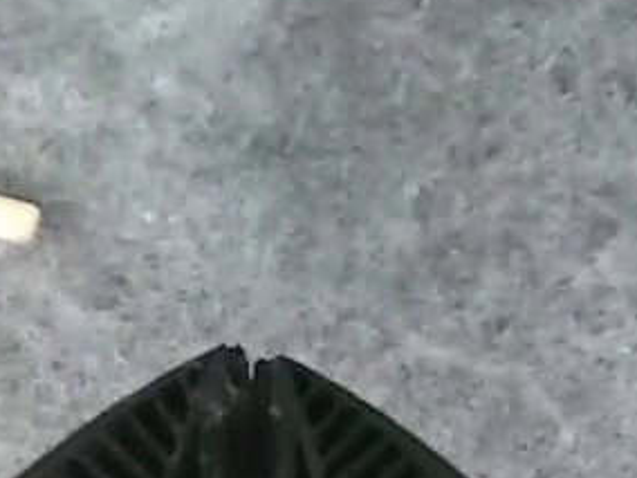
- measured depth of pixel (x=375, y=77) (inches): 5.3
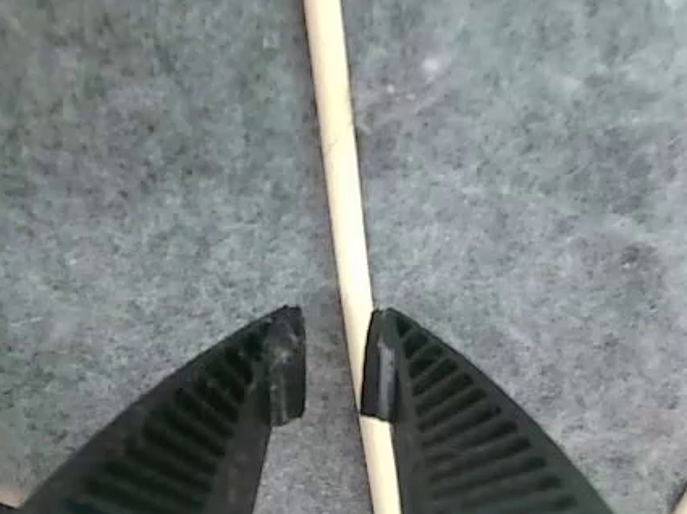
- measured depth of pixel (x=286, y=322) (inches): 4.8
